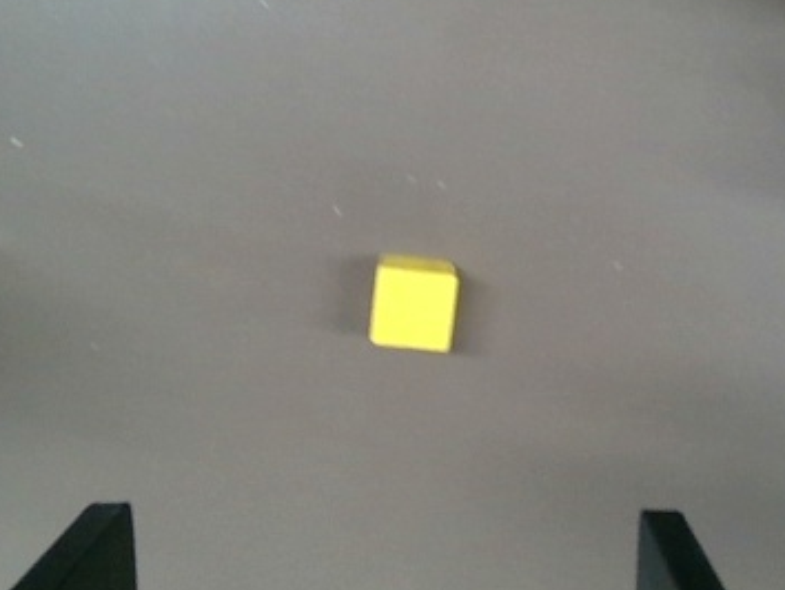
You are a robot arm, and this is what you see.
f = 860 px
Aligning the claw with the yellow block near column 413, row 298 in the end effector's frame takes 1 cm to the left and 3 cm down.
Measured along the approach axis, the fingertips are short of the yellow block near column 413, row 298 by 37 cm.
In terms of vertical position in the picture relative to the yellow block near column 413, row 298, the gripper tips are further down.
